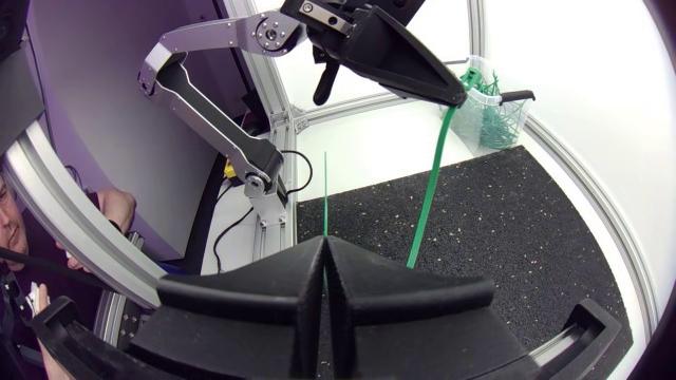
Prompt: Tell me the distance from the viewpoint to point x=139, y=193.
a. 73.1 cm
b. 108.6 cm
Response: b

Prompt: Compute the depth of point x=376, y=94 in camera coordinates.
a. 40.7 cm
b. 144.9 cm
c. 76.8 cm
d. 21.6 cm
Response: c

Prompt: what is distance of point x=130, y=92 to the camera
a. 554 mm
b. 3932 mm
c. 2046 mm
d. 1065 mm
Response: d

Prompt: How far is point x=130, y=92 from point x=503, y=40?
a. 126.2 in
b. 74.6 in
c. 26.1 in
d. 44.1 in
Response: b

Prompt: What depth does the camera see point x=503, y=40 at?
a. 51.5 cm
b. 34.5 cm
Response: a

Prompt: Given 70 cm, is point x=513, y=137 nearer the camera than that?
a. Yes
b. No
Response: a

